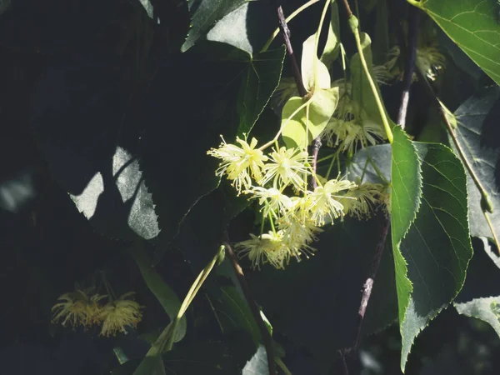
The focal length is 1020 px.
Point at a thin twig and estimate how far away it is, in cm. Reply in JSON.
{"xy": [297, 82], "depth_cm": 31.0}
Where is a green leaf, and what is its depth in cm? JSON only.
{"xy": [436, 242], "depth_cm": 30.3}
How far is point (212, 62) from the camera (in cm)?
31.9
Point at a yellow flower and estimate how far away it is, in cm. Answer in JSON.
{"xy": [352, 133], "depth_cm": 33.1}
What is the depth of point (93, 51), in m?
0.36
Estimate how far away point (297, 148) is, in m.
0.29
